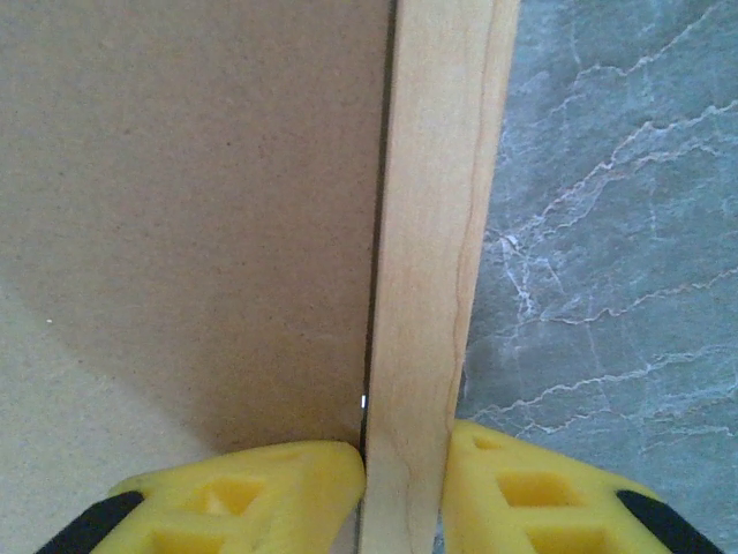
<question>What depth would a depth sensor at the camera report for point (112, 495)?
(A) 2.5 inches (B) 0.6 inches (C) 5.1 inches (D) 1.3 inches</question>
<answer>A</answer>
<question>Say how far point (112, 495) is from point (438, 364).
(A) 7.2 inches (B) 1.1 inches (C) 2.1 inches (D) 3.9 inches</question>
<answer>C</answer>
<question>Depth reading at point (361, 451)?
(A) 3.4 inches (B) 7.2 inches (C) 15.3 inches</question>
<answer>A</answer>
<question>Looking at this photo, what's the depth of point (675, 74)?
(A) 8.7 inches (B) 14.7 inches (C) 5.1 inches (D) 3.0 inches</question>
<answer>D</answer>
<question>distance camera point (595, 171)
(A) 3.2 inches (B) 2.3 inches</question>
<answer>A</answer>
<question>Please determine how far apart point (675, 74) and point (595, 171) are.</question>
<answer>0.8 inches</answer>
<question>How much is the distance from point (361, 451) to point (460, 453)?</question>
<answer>0.8 inches</answer>
